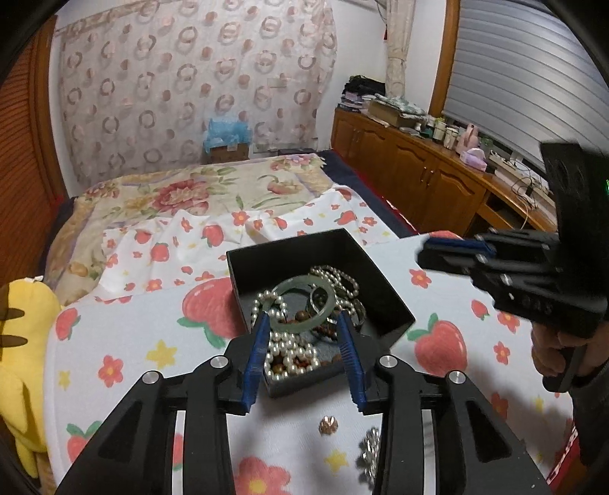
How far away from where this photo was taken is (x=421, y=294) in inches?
10.58

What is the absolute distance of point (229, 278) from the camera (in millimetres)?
255

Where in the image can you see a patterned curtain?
(190, 84)

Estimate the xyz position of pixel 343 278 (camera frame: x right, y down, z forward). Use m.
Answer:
(0.044, 0.022, 0.264)

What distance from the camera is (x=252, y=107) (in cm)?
157.1

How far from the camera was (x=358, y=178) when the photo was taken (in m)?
1.13

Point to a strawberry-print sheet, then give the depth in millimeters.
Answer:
(448,289), 279 millimeters

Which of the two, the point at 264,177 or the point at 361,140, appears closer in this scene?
the point at 264,177

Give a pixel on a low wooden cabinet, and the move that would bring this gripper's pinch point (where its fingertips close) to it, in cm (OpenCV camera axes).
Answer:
(411, 171), offset (69.8, -60.3, 120.7)

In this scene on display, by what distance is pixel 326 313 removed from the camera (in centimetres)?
19.9

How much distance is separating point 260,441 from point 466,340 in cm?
24.9

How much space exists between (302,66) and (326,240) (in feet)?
6.34

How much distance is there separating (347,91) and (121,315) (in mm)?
2233

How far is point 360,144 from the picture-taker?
1.72m

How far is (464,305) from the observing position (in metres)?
0.26

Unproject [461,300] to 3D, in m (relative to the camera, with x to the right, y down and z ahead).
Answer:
(0.217, 0.058, 0.267)

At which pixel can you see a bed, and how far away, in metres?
(182, 197), 0.879 metres

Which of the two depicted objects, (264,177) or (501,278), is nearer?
(501,278)

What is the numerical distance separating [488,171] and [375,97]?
3.148ft

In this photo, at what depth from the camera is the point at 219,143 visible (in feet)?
5.04

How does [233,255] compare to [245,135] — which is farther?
[245,135]

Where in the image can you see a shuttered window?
[533,75]
